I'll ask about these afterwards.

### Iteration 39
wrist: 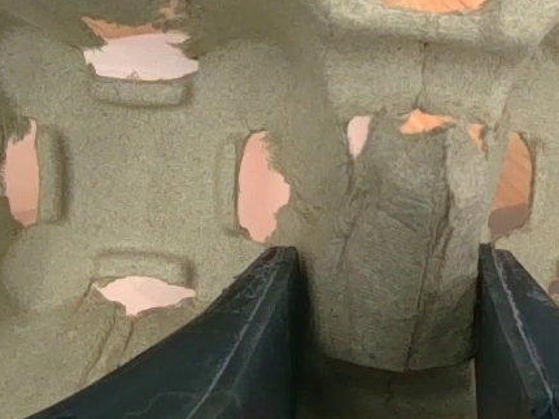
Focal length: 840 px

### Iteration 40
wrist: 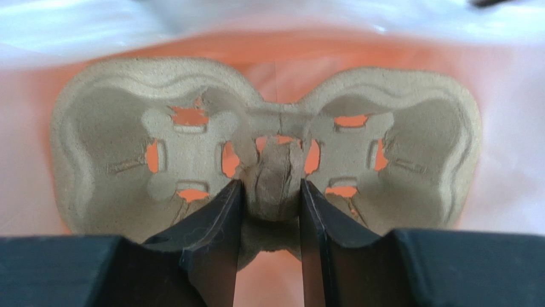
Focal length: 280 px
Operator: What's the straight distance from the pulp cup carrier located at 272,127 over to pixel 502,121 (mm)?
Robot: 194
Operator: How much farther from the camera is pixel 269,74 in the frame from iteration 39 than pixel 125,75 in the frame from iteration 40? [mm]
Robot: 33
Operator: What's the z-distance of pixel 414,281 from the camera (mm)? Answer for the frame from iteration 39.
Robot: 121
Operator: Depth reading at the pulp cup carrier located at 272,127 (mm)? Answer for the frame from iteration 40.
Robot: 120
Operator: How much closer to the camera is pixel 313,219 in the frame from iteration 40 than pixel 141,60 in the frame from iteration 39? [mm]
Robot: 68
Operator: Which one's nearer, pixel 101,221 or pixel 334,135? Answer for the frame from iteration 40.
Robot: pixel 101,221
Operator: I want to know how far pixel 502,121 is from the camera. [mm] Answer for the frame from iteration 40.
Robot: 205
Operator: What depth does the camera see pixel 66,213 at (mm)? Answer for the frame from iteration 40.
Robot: 126
